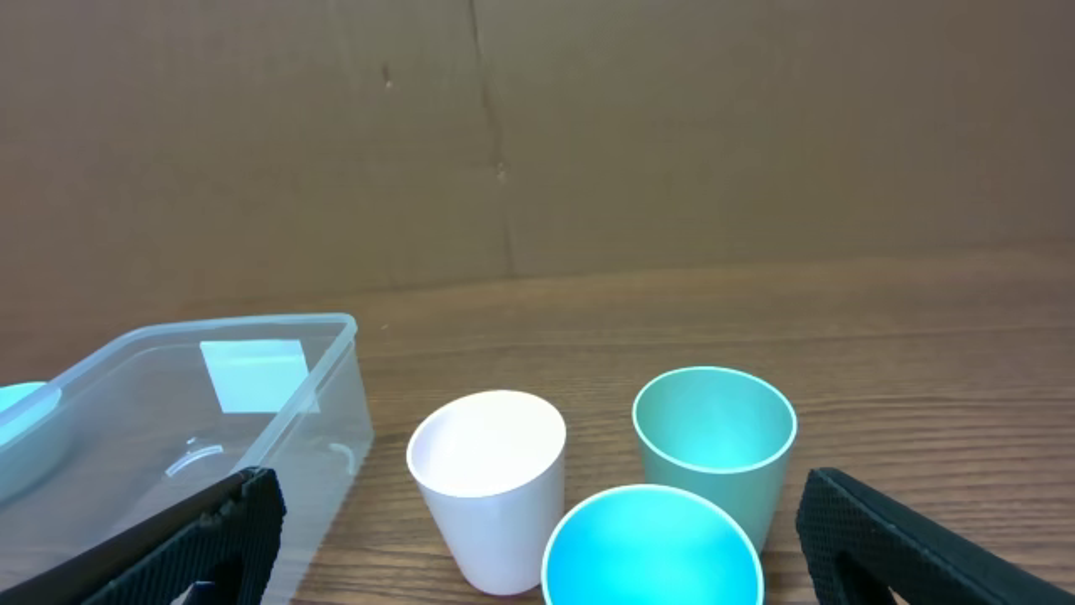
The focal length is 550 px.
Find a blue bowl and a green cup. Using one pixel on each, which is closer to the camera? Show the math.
Blue bowl: at (647, 547), depth ~ 22.9 cm
Green cup: at (714, 417), depth ~ 29.9 cm
Compare the depths: 22.9 < 29.9
Answer: blue bowl
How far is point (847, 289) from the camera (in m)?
0.52
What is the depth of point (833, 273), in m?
0.55
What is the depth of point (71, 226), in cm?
67.4
